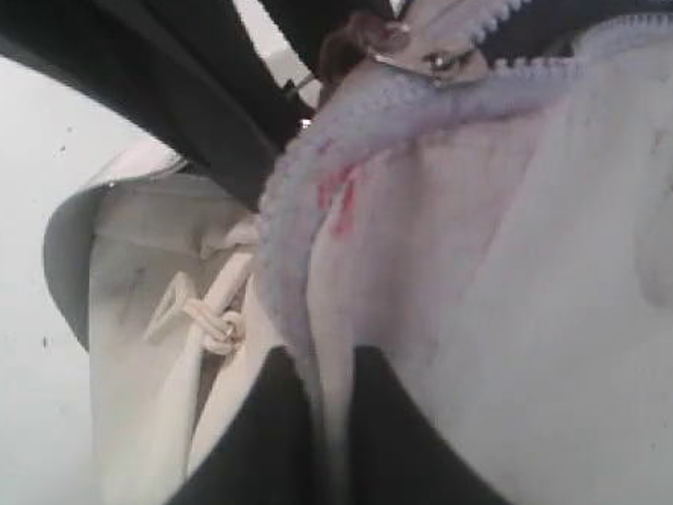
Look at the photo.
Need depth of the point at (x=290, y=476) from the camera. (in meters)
About 0.083 meters
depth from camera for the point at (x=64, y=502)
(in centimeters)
About 28.6 centimeters
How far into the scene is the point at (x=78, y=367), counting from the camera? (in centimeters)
About 31.1 centimeters
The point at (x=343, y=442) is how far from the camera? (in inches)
About 3.8 inches
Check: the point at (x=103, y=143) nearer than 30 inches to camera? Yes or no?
Yes
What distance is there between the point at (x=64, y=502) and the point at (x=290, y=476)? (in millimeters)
About 236 millimeters
